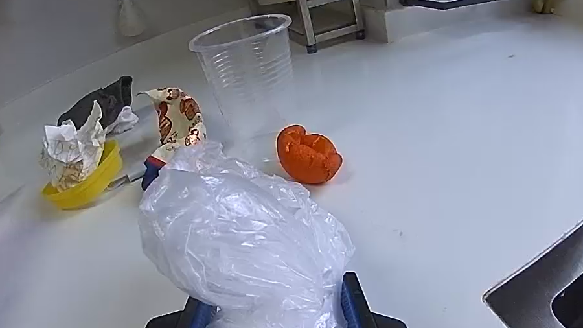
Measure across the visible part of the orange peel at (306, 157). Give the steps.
True size ~ 4.3 cm
Endpoints: (276, 144), (339, 171)
Apparent size = sqrt((339 - 276)**2 + (171 - 144)**2) = 69 px
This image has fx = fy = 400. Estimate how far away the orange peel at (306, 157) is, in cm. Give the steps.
Depth = focal length * true size / apparent size = 400 * 4.3 / 69 = 24.9 cm
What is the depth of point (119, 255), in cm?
24.2
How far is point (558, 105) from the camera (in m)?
0.270
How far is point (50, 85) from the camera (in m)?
0.564
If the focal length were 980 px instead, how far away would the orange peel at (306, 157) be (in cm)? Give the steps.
Depth = focal length * true size / apparent size = 980 * 4.3 / 69 = 61.1 cm
